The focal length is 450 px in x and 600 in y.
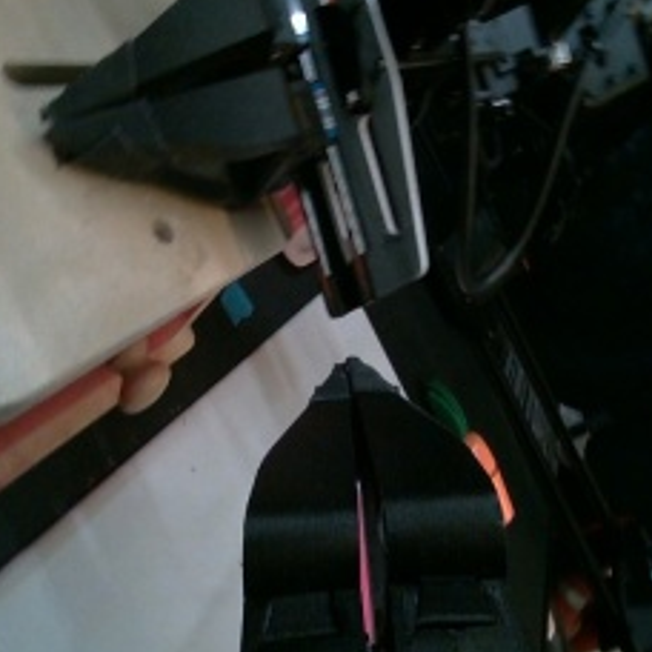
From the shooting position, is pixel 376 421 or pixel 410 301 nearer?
pixel 376 421

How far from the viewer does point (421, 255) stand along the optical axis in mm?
169

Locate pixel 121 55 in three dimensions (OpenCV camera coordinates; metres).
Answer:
(-0.064, -0.063, 0.139)

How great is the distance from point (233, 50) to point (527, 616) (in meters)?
0.143

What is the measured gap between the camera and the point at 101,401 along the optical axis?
0.188 metres

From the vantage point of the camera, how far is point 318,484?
0.253 ft

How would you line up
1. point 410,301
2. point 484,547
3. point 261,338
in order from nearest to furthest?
point 484,547, point 261,338, point 410,301

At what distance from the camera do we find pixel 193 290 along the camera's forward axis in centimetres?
16.3

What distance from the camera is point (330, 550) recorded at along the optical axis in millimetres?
69

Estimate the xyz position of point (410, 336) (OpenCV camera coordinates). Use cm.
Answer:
(9.1, 0.8, 48.2)

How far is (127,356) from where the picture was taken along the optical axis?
180 millimetres

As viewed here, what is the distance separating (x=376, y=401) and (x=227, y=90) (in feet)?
0.298

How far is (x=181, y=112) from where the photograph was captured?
142 millimetres

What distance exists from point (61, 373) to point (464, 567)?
0.109m

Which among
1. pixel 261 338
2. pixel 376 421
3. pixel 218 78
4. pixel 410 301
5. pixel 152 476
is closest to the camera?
pixel 376 421

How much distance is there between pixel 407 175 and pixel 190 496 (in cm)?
17.1

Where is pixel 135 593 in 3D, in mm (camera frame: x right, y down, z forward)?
(-88, 93, 208)

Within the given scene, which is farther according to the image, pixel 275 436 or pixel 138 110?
pixel 275 436

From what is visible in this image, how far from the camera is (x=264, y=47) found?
0.153 metres

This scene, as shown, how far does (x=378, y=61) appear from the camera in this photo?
0.161 m

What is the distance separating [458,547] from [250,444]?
0.741 feet

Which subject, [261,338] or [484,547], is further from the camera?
[261,338]
